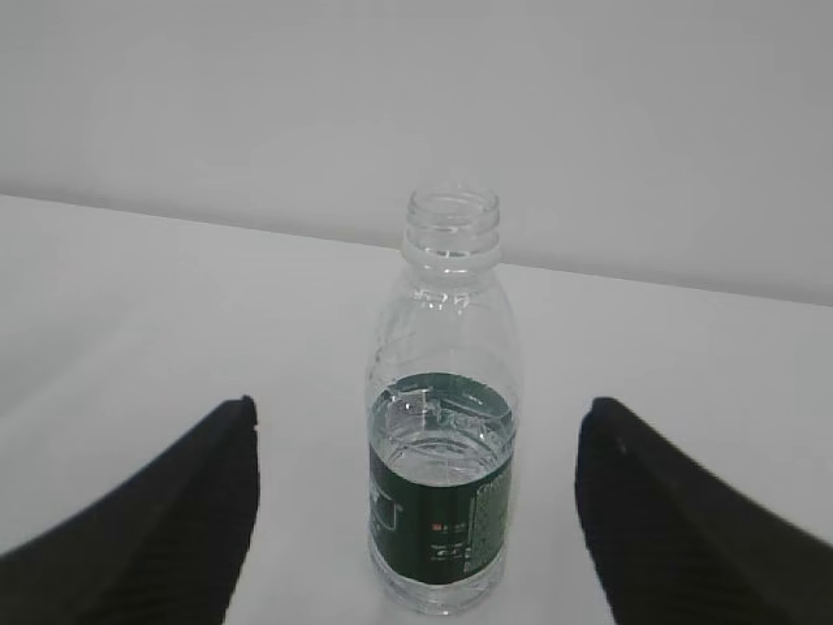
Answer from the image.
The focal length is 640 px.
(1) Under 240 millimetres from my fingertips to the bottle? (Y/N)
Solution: Y
